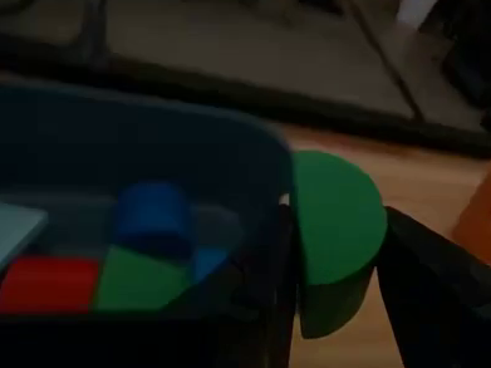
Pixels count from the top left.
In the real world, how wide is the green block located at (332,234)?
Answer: 1.8 centimeters
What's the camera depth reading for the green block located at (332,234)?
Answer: 8.8 centimeters
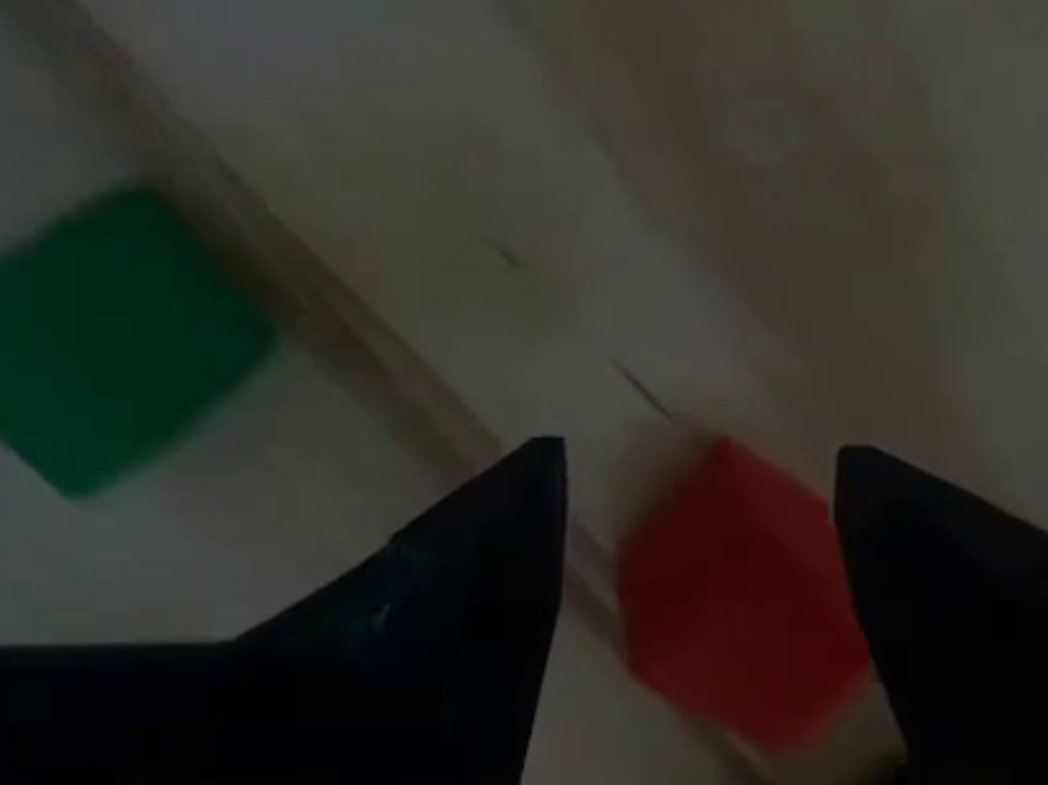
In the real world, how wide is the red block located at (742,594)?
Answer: 4.4 centimeters
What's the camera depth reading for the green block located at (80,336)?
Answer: 10.7 centimeters
